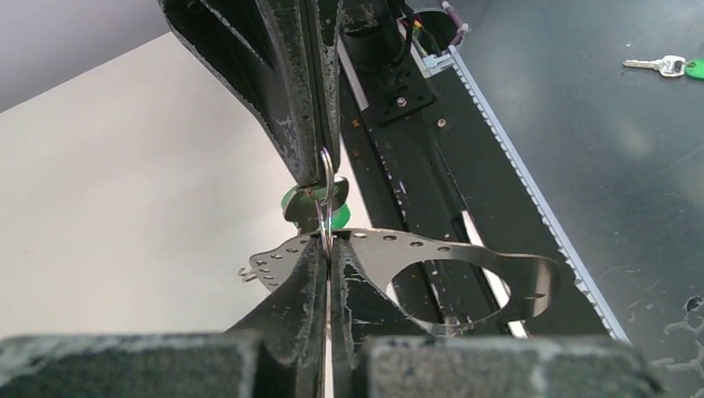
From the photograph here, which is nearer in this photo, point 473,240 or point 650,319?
point 650,319

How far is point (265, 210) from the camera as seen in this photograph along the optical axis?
54.2cm

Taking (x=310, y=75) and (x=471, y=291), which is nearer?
(x=310, y=75)

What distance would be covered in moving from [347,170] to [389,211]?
0.237ft

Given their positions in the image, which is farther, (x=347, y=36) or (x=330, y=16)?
(x=347, y=36)

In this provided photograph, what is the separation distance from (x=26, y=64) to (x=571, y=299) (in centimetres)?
88.7

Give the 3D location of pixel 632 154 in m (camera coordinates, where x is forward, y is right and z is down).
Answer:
(0.449, 0.260, -0.041)

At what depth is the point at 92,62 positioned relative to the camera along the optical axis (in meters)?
0.817

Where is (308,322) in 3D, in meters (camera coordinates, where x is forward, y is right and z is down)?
(0.085, -0.008, 0.022)

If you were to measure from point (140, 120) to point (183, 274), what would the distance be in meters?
0.268

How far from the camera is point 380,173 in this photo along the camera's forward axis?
0.528m

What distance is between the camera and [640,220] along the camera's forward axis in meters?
0.422

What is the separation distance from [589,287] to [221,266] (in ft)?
1.192

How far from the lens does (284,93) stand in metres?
0.142

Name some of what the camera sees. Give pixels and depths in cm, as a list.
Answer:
- green key (317, 204): 15.2 cm

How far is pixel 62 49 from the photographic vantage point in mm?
780

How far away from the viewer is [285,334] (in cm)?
7.8

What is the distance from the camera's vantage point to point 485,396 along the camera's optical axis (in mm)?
32
